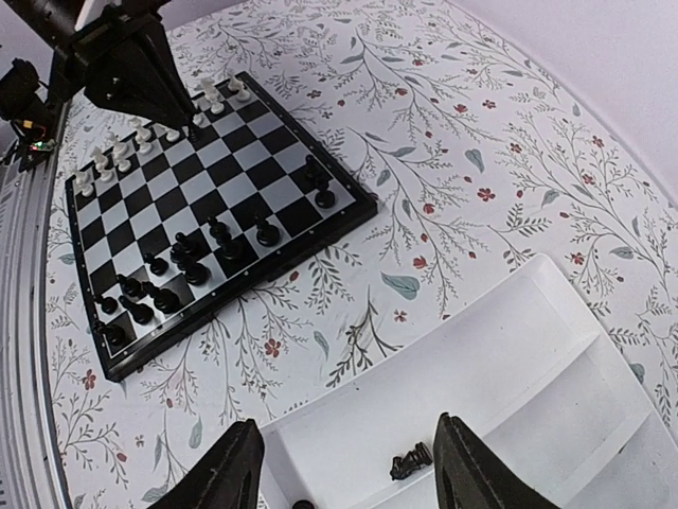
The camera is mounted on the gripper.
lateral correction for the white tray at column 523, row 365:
right
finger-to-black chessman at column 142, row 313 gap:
24cm
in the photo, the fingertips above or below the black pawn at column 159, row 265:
below
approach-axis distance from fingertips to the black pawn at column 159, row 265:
20cm
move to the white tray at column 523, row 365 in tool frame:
right 14cm, down 10cm, forward 12cm
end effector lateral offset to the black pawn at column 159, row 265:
left 16cm
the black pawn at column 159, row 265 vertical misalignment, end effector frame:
down 5cm
